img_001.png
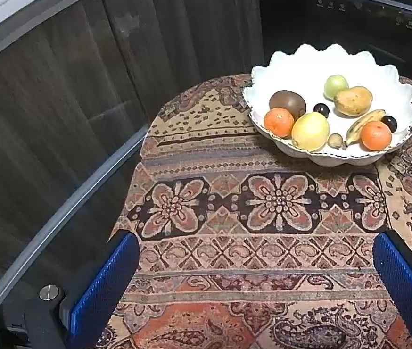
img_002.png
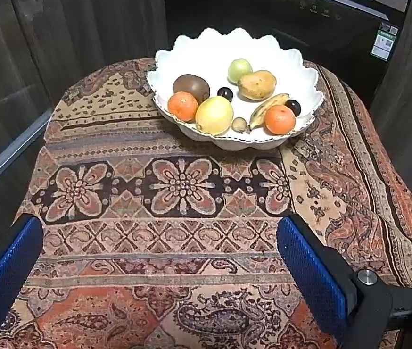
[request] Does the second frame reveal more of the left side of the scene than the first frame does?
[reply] no
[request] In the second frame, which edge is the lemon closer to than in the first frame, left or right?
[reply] left
